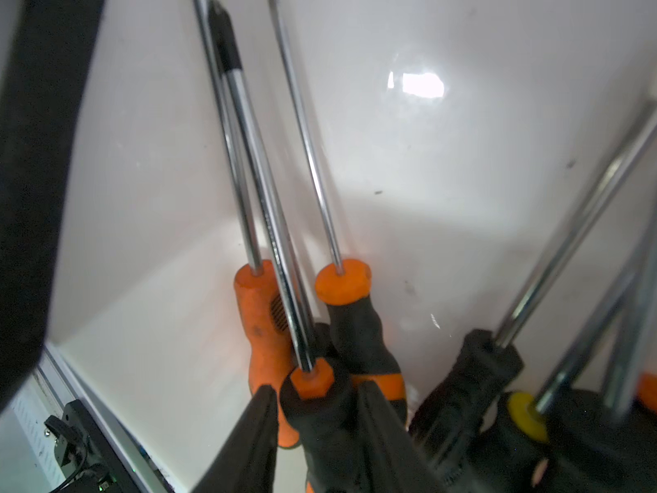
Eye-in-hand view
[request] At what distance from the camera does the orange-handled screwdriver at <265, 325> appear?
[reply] approximately 4 inches
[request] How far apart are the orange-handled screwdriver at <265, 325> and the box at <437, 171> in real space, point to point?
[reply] approximately 3 inches
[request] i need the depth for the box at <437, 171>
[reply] approximately 3 inches
